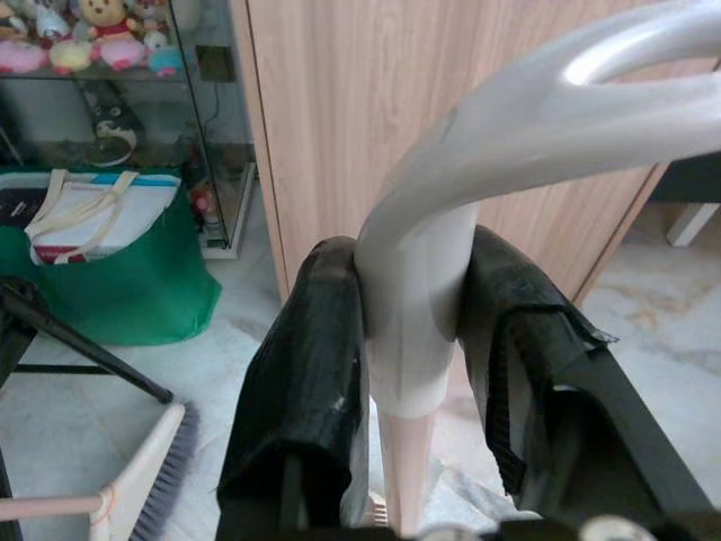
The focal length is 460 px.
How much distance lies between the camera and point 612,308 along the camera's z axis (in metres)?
1.011

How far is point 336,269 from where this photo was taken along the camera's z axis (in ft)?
0.244

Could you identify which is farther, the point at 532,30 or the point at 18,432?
the point at 18,432

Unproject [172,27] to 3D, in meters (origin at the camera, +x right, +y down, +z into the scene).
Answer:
(-0.302, -0.384, 0.728)

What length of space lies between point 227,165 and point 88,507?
0.696 metres

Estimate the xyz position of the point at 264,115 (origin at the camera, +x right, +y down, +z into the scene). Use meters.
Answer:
(-0.122, -0.190, 0.573)

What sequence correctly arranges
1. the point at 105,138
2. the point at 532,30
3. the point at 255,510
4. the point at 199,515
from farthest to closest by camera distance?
the point at 105,138 > the point at 199,515 > the point at 532,30 > the point at 255,510

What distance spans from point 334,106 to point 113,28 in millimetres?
505

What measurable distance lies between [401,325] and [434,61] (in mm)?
510

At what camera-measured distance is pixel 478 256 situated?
0.081 meters

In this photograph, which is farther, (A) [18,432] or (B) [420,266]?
(A) [18,432]

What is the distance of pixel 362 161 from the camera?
0.626 meters

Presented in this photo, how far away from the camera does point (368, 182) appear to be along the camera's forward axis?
653 millimetres

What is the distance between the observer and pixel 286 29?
1.622 feet

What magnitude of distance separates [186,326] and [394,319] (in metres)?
0.902

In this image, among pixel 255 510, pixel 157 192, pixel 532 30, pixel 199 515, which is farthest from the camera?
pixel 157 192

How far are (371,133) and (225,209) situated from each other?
51.4 centimetres

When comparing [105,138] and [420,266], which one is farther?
[105,138]

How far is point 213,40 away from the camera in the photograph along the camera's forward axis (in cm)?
91.4

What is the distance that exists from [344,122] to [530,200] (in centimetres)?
30.4

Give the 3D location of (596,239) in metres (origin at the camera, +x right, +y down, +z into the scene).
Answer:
(0.386, -0.045, 0.746)

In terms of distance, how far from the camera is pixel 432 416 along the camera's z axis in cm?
11.8

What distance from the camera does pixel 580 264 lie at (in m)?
0.794
